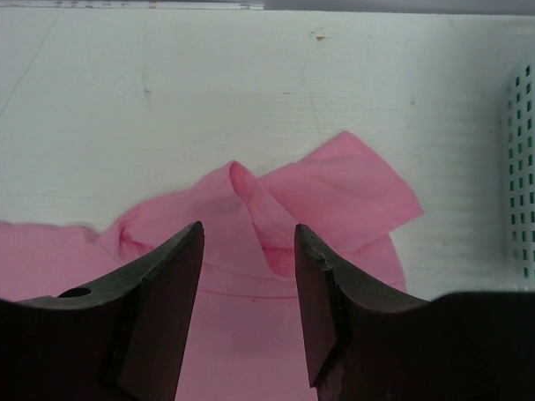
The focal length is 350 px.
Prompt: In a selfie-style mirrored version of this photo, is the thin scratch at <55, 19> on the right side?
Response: yes

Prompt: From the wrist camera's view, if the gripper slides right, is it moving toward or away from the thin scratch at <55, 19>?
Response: away from

